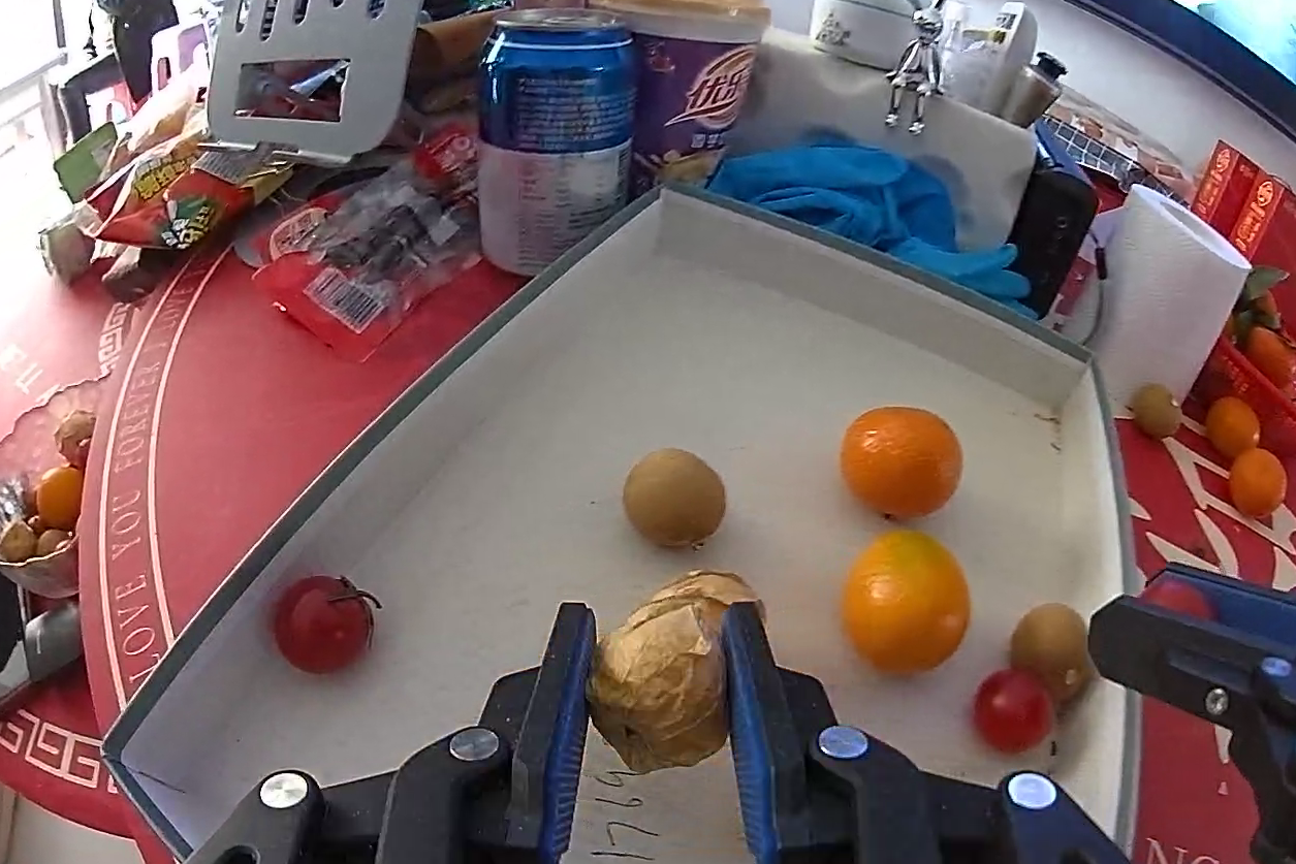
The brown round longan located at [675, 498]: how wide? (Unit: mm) About 27 mm.
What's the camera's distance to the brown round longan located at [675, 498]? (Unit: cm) About 16.1 cm.
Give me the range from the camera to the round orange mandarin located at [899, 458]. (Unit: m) About 0.169 m.
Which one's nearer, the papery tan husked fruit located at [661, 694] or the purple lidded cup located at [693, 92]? The papery tan husked fruit.
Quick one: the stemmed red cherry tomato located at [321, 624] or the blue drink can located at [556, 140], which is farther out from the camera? The blue drink can.
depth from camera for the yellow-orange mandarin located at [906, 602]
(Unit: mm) About 138 mm.
